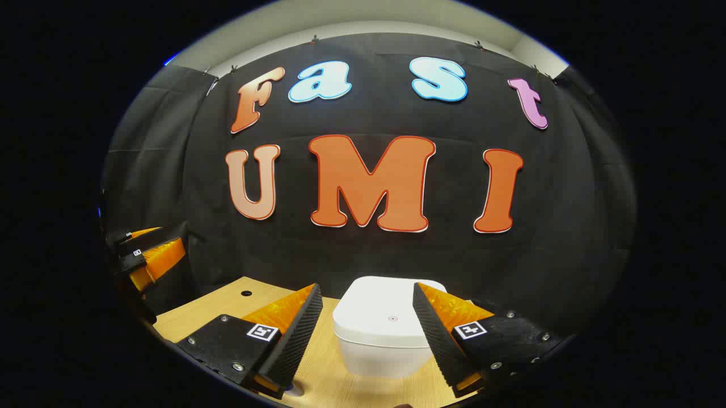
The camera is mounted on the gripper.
point (237, 265) farther than the shut white bin at (386, 334) by (millimetres) = 440
point (497, 272) farther than point (368, 344) by (millimetres) = 260
point (220, 151) farther than point (497, 309) by (millimetres) = 109
camera range to point (324, 261) (millimetres) = 548
distance from the shut white bin at (386, 334) to point (220, 151) (millimetres) = 849
sensor-to-point (228, 152) distance (millimetres) = 534
3D dist point (237, 265) to point (368, 344) (millimetres) = 723
